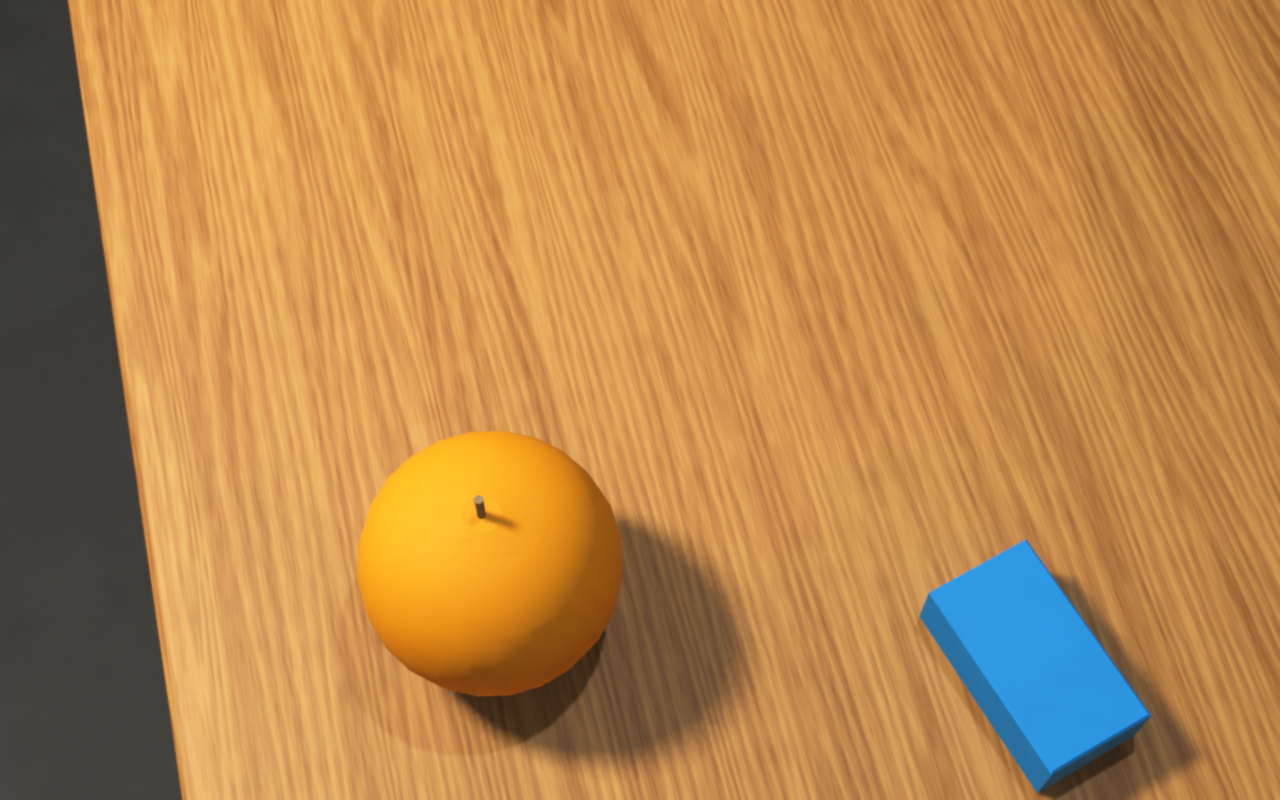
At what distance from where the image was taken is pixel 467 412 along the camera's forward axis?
57.3 centimetres

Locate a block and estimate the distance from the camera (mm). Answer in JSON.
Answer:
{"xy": [1033, 665], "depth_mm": 513}

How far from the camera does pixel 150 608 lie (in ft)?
4.07

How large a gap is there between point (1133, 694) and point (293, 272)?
296 mm

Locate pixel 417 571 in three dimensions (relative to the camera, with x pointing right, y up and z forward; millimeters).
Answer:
(-59, -46, 480)

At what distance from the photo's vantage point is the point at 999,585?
0.52 metres

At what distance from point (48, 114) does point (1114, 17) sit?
3.326 ft

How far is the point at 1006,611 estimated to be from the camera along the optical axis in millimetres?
520

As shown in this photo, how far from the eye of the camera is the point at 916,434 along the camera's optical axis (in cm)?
57.0

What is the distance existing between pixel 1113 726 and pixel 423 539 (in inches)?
7.84

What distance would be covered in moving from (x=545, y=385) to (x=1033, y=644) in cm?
17.2

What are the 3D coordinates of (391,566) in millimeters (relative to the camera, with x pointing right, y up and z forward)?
(-67, -45, 485)

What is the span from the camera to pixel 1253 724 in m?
0.53

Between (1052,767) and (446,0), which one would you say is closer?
(1052,767)

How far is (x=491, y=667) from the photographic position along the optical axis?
0.49 m

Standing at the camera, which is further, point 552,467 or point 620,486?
point 620,486

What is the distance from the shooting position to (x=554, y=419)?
0.57 m

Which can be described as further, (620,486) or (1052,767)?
(620,486)
